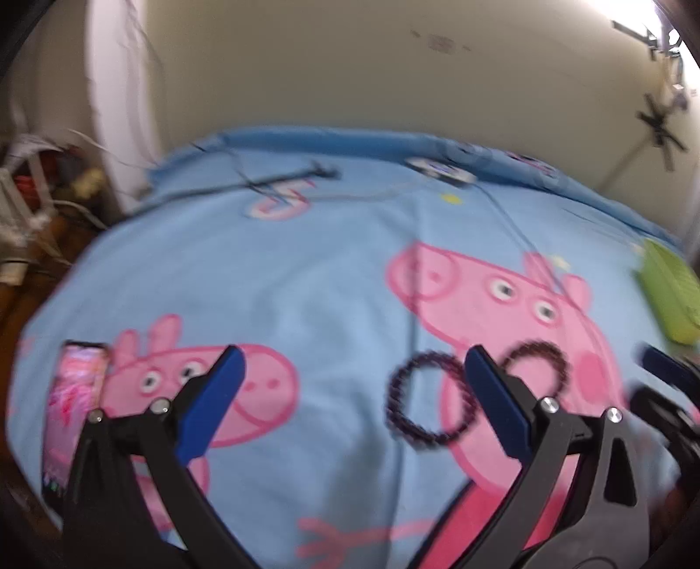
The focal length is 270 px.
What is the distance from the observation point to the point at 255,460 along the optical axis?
0.367 feet

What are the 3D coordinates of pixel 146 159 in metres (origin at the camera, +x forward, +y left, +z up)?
(0.411, 0.447, 0.257)

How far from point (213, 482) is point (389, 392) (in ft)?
0.377

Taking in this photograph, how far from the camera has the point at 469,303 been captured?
0.194m

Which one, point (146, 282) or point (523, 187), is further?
point (523, 187)

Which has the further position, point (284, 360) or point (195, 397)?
point (284, 360)

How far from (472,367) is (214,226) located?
267 mm

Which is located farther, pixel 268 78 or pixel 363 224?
pixel 268 78

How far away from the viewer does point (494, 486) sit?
0.099 m

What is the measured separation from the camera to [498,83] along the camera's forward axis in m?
0.287

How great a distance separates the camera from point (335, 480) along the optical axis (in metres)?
0.108

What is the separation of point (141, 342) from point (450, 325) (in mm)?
230

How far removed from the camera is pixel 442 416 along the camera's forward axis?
0.435ft

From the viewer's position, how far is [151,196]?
31.3 centimetres

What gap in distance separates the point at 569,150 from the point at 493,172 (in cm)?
17.5

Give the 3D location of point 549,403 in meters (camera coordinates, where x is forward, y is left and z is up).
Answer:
(0.063, -0.063, -0.040)

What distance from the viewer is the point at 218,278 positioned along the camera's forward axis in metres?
0.205

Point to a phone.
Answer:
(69, 415)
